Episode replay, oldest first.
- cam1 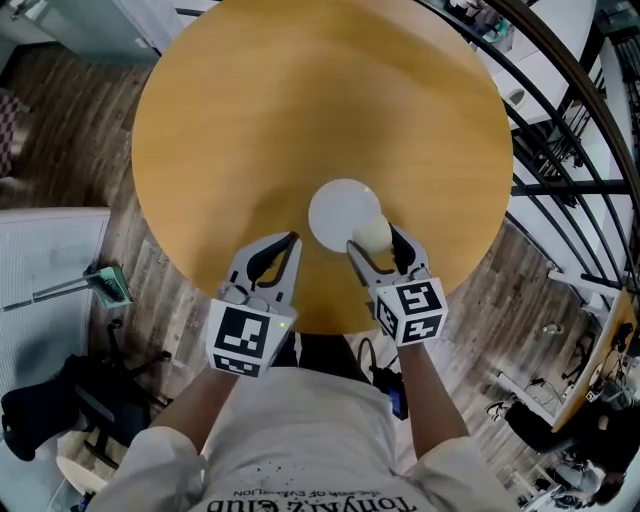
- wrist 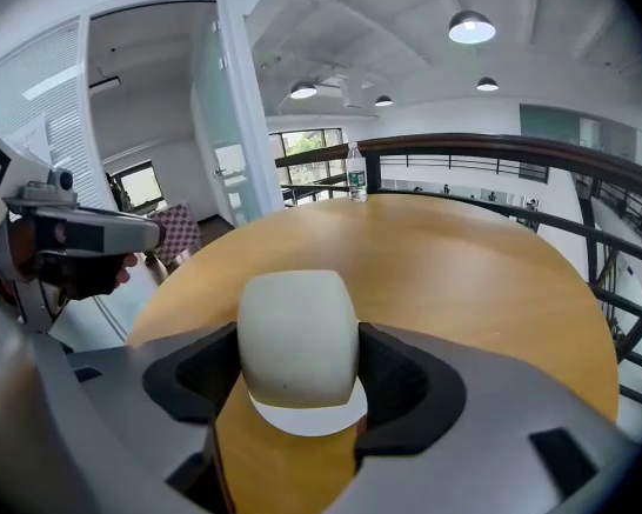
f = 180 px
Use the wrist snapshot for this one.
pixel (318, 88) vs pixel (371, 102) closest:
Pixel (318, 88).
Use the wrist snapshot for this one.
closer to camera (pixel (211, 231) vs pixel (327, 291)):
Pixel (327, 291).
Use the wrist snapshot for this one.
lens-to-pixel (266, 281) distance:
87 mm.
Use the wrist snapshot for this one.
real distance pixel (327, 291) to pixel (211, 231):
3767 mm.
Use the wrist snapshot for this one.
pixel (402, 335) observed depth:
72 mm.
